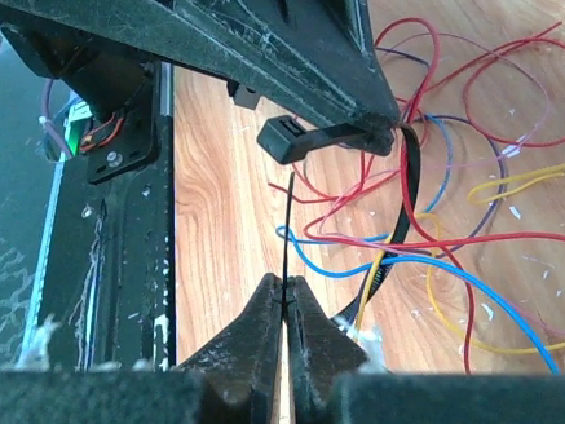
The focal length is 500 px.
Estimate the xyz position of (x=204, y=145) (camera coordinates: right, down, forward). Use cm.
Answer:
(-6.2, -5.3, 40.3)

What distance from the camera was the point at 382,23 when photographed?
389 millimetres

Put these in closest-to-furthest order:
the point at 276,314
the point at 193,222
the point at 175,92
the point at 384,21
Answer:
the point at 276,314 → the point at 193,222 → the point at 384,21 → the point at 175,92

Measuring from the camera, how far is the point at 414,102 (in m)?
0.333

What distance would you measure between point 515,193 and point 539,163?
0.073ft

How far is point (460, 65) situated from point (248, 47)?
251 mm

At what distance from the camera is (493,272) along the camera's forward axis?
0.824 feet

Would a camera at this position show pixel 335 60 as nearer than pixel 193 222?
Yes

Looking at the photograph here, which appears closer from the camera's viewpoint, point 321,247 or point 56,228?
point 321,247

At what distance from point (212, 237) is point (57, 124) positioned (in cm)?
28.6

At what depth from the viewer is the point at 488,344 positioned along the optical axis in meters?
0.234

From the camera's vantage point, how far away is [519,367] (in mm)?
224

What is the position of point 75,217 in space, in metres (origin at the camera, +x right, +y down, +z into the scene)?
(-0.175, 0.005, 0.427)

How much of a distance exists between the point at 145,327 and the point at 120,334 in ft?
0.066

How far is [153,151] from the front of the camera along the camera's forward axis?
0.425m

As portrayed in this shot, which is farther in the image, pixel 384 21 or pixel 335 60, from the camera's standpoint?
pixel 384 21

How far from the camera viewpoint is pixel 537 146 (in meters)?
0.277

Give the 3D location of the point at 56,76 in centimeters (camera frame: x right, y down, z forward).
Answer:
(-18.5, -11.0, 41.3)

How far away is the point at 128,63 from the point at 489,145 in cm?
31.8

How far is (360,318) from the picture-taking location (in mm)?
266

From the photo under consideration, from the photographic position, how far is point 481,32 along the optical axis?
1.117ft

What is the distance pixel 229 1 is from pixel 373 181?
20.5 centimetres

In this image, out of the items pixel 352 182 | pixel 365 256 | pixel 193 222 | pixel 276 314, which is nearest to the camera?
pixel 276 314
